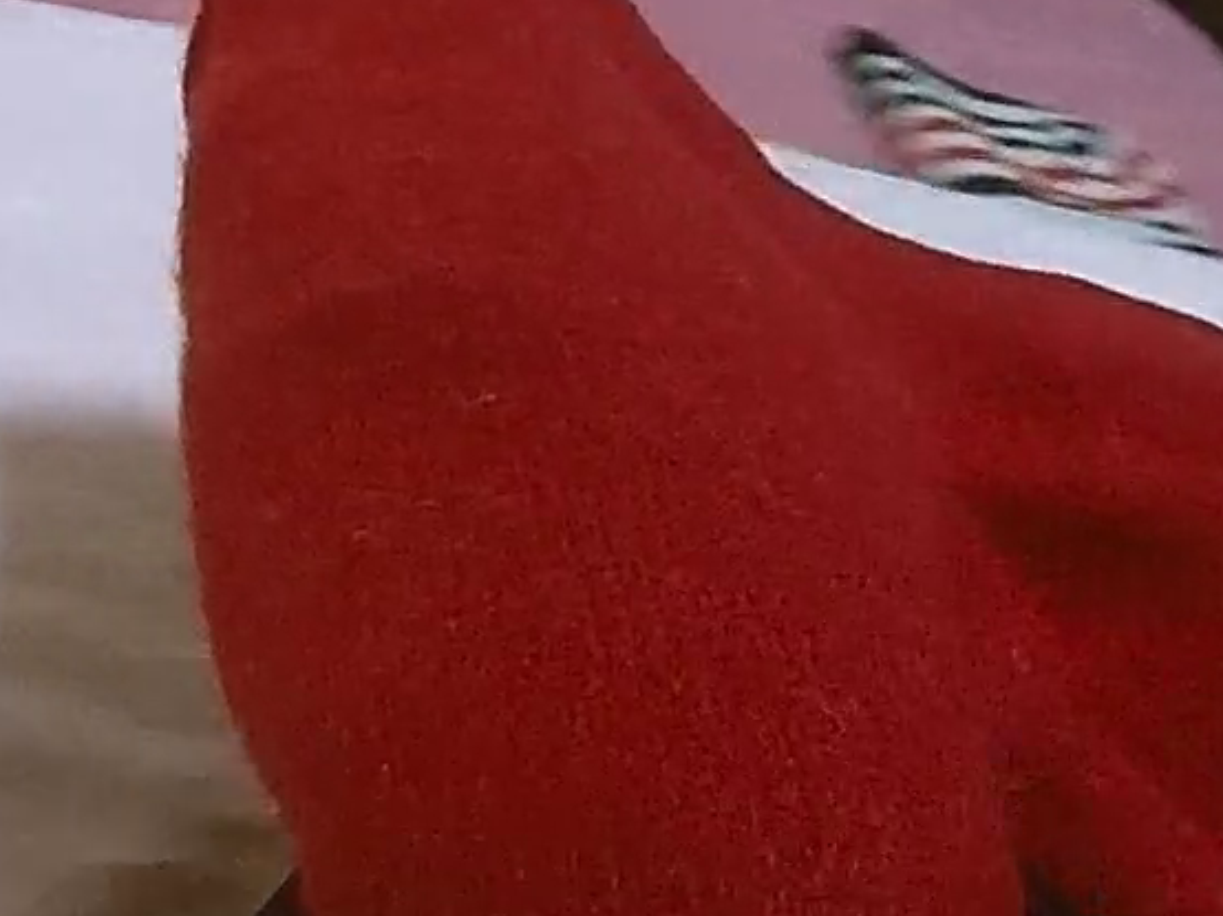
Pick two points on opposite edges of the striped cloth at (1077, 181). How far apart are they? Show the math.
Actual size: about 28.8 cm
Opposite edges: (839, 83), (1212, 237)
Apparent size = sqrt((1212 - 839)^2 + (237 - 83)^2) = 404 px
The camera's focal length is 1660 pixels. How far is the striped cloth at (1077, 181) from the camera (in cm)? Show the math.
Distance from the camera = focal length * actual size / apparent size = 1660 * 28.8 / 404 = 118.3 cm
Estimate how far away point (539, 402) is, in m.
0.141
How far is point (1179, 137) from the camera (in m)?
1.268
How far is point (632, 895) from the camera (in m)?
0.116
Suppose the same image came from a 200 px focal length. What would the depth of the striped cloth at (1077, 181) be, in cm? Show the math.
Distance from the camera = focal length * actual size / apparent size = 200 * 28.8 / 404 = 14.3 cm
